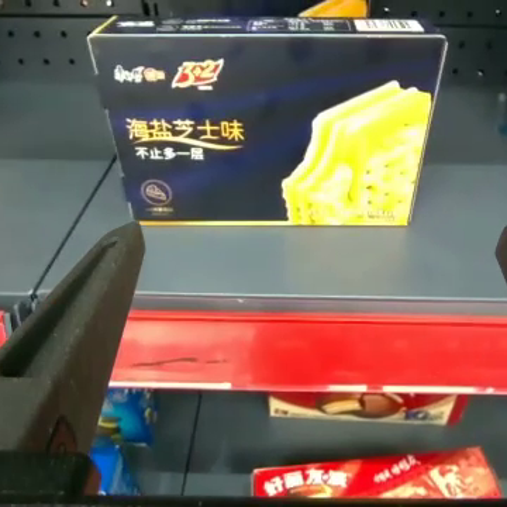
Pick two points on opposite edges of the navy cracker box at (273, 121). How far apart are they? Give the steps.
True size ≈ 16.4 cm
Endpoints: (108, 120), (428, 122)
Apparent size = sqrt((428 - 108)^2 + (122 - 120)^2) = 320 px
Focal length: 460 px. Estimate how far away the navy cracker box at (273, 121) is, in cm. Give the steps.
Distance from the camera = focal length * true size / apparent size = 460 * 16.4 / 320 = 23.6 cm
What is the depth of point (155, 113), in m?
0.23
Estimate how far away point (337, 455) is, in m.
0.60
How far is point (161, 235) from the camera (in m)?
0.27
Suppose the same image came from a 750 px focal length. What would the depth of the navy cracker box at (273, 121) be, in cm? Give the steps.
Distance from the camera = focal length * true size / apparent size = 750 * 16.4 / 320 = 38.4 cm
